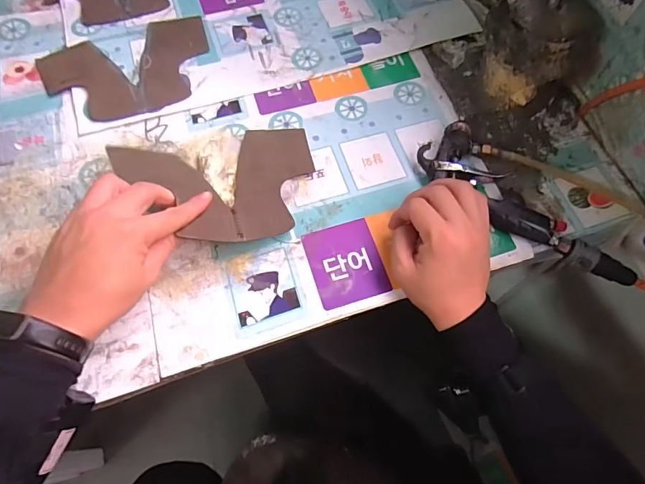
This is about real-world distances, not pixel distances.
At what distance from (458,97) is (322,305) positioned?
0.31 m

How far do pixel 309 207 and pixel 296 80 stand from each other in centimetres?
18.8

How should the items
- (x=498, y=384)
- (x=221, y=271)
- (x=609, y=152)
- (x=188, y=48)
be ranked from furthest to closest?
1. (x=188, y=48)
2. (x=609, y=152)
3. (x=221, y=271)
4. (x=498, y=384)

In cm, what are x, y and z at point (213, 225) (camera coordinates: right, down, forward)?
(-10.2, -1.6, 40.5)

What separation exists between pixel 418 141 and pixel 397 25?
19.4 centimetres

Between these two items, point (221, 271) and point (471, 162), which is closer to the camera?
point (221, 271)

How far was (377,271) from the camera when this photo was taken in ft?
1.36

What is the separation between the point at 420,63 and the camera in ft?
1.74

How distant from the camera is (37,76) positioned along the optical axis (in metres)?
0.54

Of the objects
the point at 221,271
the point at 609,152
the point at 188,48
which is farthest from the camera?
the point at 188,48

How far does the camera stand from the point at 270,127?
497 millimetres

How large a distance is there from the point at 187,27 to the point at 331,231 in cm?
36.3

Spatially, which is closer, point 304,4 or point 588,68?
point 588,68

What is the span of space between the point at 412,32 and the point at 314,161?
0.25 metres

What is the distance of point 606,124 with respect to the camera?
46.3cm

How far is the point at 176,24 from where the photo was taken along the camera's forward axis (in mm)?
573

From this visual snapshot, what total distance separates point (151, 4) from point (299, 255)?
0.44 meters

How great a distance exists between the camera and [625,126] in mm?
438

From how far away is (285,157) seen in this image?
1.516 feet

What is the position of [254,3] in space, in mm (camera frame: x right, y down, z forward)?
(-94, -338, 588)

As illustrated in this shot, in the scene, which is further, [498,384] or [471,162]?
[471,162]

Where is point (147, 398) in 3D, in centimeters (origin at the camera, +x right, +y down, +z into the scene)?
(-40.8, 36.9, 102.2)

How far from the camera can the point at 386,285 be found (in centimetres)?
40.8
